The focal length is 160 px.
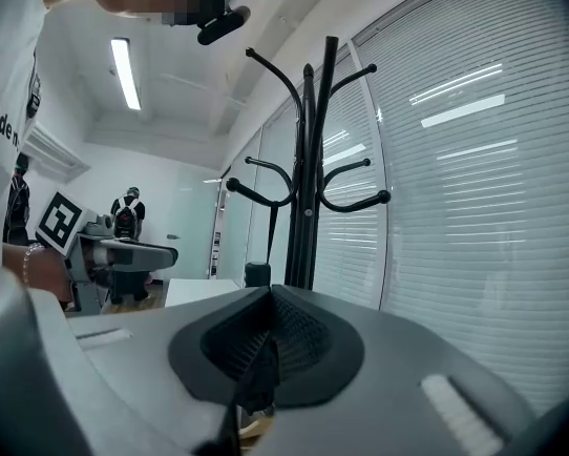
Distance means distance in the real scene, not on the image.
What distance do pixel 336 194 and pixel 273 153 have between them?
950mm

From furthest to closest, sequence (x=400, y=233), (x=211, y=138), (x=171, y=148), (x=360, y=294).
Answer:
(x=211, y=138) → (x=171, y=148) → (x=360, y=294) → (x=400, y=233)

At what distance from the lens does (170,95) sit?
205.5 centimetres

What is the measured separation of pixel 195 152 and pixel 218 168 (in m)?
0.679

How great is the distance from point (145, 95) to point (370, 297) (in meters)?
4.366

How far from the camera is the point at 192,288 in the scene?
1420 mm

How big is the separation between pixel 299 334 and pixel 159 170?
12.967 feet

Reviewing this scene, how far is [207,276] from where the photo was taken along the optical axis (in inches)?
127.50

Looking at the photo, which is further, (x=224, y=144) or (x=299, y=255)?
(x=224, y=144)

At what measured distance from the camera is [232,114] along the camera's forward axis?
285.3 centimetres

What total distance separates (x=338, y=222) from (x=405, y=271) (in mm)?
330

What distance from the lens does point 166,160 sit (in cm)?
276.2

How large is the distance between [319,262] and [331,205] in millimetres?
529

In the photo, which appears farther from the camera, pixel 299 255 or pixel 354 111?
pixel 354 111

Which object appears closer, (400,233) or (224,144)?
(400,233)

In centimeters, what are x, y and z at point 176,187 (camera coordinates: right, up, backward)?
(-231.0, 83.0, -289.8)

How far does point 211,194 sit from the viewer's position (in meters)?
3.308

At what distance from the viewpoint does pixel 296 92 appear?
0.291m

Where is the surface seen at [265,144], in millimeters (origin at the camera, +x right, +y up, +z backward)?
(-207, 911, -1577)

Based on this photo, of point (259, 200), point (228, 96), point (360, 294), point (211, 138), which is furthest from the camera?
point (211, 138)

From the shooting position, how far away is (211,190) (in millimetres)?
3312

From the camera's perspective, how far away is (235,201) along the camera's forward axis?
2.029 m

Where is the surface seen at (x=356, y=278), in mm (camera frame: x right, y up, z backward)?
(278, -200, -584)
